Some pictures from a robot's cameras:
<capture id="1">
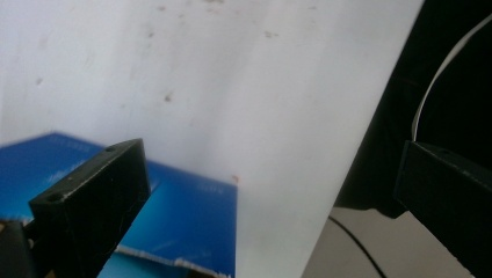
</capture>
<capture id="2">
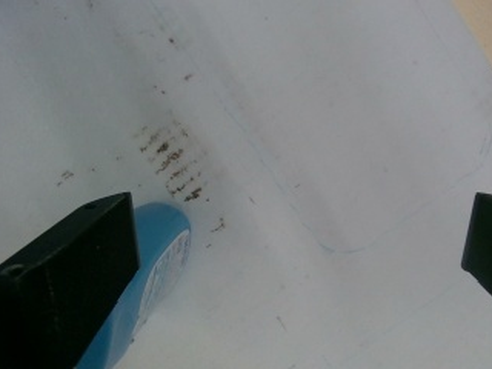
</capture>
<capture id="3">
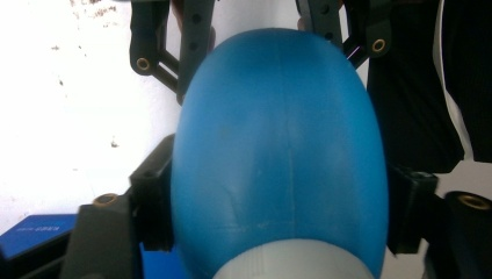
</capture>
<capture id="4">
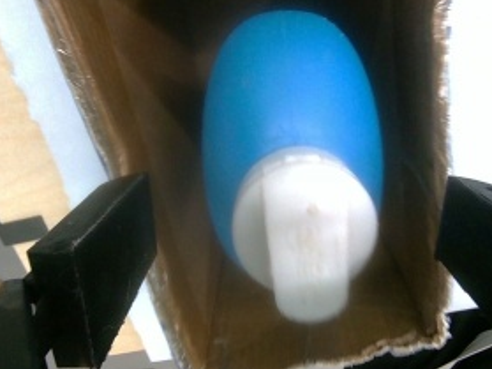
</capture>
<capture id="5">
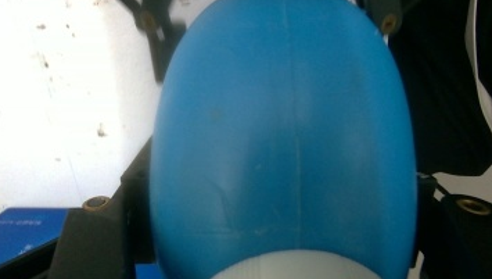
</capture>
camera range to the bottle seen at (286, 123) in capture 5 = 0.066 meters.
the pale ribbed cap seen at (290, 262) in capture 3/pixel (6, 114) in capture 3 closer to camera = The pale ribbed cap seen at (290, 262) in capture 3.
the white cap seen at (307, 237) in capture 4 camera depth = 0.065 meters.
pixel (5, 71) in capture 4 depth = 0.288 meters.
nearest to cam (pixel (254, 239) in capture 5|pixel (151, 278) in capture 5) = Pixel (254, 239) in capture 5.
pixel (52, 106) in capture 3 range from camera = 0.251 meters.
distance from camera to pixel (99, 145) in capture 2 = 0.278 meters.
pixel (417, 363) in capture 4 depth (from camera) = 0.447 meters.
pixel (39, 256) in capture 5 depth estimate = 0.069 meters.
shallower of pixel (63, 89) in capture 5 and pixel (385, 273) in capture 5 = Pixel (385, 273) in capture 5.
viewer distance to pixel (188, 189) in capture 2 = 0.278 meters.
